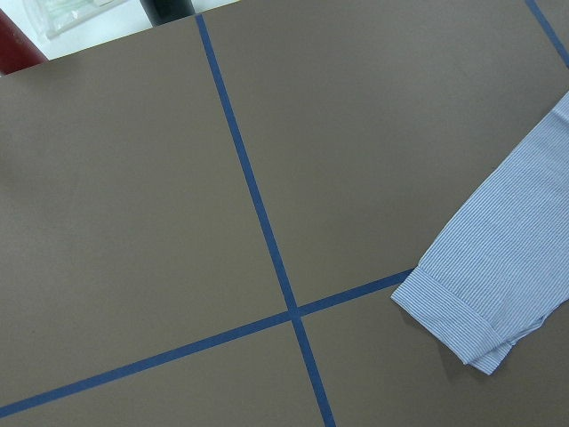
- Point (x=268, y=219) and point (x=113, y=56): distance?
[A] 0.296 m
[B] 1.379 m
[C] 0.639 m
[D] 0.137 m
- [A] 0.296 m
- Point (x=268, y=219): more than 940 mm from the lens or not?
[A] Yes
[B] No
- [B] No
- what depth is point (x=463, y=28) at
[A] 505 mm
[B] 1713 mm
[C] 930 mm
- [A] 505 mm
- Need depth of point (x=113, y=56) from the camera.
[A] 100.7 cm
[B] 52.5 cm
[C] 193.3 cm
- [B] 52.5 cm
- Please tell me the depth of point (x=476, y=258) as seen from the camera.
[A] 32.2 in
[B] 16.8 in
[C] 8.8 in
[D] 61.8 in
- [B] 16.8 in
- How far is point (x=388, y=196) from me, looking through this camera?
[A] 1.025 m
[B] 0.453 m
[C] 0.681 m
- [B] 0.453 m
